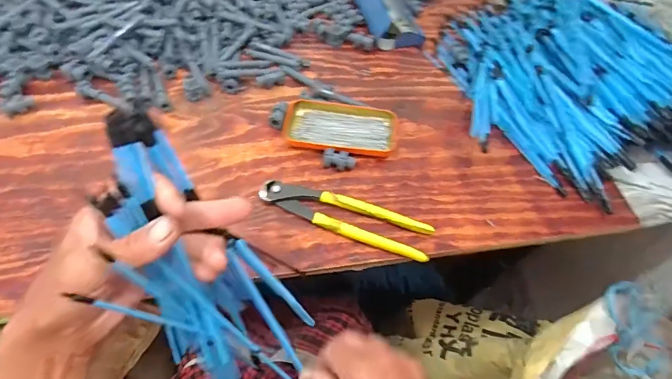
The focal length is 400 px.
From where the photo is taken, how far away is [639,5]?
2.309 ft

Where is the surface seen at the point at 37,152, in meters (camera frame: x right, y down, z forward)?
(-0.375, -0.046, 0.503)

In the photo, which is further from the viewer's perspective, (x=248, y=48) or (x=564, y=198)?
(x=248, y=48)

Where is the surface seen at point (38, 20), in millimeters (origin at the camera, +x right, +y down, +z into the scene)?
(-451, -255, 607)

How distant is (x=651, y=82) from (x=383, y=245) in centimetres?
46.2

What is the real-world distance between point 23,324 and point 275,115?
36.4 cm

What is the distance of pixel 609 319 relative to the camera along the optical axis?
1.791 feet

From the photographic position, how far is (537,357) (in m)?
0.498

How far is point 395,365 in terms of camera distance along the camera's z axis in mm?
349

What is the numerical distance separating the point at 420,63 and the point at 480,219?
30.0 centimetres

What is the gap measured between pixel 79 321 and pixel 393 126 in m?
0.416

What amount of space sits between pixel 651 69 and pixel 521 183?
26.9 centimetres

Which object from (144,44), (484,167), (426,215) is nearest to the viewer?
(426,215)

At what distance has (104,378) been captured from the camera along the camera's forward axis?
0.713 meters

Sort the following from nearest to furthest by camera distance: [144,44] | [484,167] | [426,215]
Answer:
[426,215]
[484,167]
[144,44]

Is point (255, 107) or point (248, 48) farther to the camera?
point (248, 48)

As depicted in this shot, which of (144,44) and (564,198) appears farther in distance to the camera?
(144,44)

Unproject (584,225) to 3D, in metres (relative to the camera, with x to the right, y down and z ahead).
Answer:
(0.311, 0.044, 0.500)

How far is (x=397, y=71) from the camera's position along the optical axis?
649 mm

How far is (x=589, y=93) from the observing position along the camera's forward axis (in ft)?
1.844

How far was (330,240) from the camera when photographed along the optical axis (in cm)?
46.4

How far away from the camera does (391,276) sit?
3.324ft

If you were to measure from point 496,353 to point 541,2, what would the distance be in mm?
585
